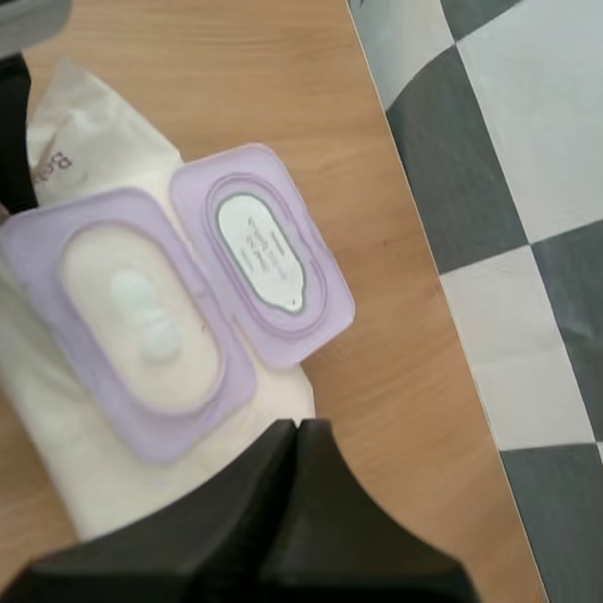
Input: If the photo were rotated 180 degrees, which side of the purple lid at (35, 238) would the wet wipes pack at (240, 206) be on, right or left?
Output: Left
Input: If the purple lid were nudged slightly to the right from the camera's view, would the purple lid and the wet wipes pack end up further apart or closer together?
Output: Closer together
